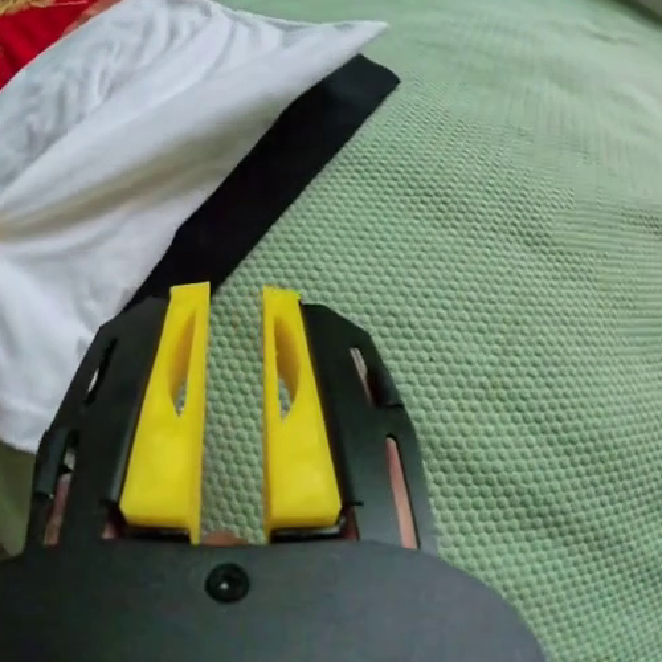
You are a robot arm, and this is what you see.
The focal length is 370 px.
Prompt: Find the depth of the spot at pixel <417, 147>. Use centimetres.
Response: 33.3 centimetres

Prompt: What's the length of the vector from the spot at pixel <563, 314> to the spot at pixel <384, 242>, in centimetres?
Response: 15.6 centimetres

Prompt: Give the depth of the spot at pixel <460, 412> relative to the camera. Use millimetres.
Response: 247 millimetres

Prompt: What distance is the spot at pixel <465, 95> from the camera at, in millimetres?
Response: 377 millimetres

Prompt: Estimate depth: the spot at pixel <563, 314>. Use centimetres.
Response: 27.2 centimetres

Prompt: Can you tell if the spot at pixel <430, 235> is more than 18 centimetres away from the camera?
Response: yes

